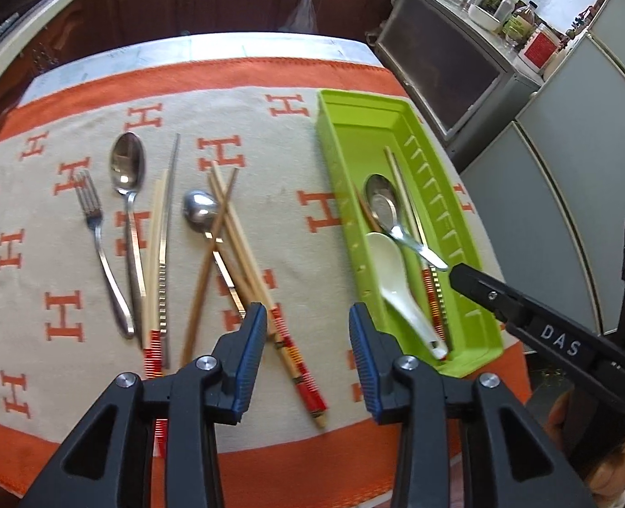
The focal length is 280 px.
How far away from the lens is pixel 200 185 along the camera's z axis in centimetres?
23.9

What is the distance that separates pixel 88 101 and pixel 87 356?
12.60 inches

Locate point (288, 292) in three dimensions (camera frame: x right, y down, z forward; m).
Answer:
(-0.019, 0.031, 0.223)

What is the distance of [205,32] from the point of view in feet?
2.304

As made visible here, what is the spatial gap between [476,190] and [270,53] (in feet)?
2.046

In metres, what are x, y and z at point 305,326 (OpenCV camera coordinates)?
(-0.005, 0.057, 0.216)

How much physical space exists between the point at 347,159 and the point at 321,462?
29.0cm

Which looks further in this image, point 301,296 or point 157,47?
point 157,47

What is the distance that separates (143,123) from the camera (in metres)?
0.247

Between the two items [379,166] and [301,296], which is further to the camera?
[379,166]

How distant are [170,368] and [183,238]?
4.23 inches

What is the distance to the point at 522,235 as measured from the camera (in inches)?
21.19

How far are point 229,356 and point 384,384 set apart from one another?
50 millimetres

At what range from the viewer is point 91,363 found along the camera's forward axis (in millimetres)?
161

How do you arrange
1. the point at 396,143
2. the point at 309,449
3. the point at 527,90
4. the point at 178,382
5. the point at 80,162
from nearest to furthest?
1. the point at 178,382
2. the point at 309,449
3. the point at 80,162
4. the point at 396,143
5. the point at 527,90

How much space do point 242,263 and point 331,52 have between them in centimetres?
39.7

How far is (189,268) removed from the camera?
0.691 ft

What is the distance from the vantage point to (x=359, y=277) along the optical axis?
8.83 inches

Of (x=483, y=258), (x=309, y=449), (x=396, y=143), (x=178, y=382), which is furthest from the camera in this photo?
(x=396, y=143)

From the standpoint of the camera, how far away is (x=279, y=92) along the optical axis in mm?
306

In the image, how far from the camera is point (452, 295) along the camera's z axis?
9.97 inches

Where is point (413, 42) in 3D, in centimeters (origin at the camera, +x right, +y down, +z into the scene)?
(35.0, -71.1, 70.6)

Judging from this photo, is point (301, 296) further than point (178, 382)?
Yes
